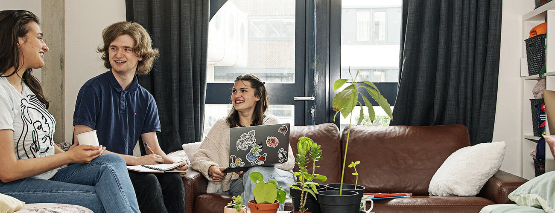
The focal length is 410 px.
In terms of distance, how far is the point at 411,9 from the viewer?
283cm

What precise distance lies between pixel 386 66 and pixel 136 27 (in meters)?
1.81

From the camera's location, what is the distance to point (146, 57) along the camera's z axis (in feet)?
7.38

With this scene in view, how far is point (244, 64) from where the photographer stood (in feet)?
10.4

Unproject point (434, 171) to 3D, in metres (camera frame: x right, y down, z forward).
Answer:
(0.96, 0.40, 2.51)

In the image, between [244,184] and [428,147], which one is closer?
[244,184]

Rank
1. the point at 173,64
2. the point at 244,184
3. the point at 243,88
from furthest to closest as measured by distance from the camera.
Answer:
the point at 173,64 → the point at 243,88 → the point at 244,184

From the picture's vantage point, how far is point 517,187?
2076mm

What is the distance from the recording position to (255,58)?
3.16 metres

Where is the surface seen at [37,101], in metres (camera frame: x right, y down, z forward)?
(-1.00, -0.02, 1.70)

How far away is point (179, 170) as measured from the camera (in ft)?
6.87

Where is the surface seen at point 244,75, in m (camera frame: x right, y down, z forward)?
(-0.20, -0.19, 2.53)

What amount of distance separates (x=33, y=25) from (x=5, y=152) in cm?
55

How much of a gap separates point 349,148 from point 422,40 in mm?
916

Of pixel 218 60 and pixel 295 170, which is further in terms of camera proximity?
pixel 218 60

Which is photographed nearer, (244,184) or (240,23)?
(244,184)

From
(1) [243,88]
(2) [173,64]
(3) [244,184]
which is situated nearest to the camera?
(3) [244,184]

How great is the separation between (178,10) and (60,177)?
5.40 feet

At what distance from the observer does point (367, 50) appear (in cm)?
310

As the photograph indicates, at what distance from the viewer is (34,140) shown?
162 cm

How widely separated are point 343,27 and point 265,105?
1.01 m

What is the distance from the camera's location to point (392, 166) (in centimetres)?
255

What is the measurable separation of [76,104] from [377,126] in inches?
71.7
